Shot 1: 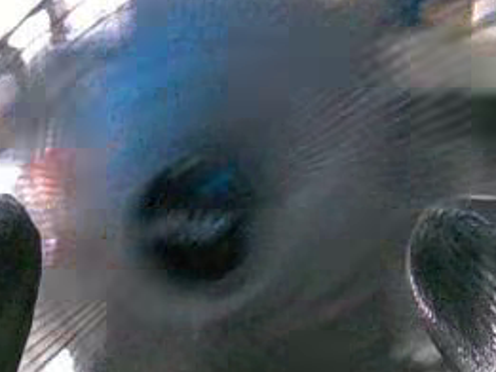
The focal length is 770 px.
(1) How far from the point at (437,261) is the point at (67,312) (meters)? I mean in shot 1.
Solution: 0.674
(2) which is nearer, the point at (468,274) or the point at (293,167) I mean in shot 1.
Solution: point at (468,274)
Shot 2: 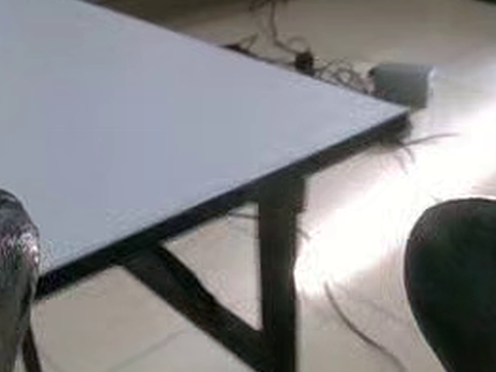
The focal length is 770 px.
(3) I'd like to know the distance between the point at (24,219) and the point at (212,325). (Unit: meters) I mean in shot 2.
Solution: 0.522
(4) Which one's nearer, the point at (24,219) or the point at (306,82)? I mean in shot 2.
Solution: point at (24,219)
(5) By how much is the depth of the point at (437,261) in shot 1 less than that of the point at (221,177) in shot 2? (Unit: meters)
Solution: 0.351
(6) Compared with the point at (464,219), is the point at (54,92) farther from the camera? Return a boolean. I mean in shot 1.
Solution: true
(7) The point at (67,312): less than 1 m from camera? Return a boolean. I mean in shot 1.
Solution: true
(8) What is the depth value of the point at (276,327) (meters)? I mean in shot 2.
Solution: 0.616
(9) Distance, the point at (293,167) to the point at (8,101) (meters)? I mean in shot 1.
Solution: 0.271
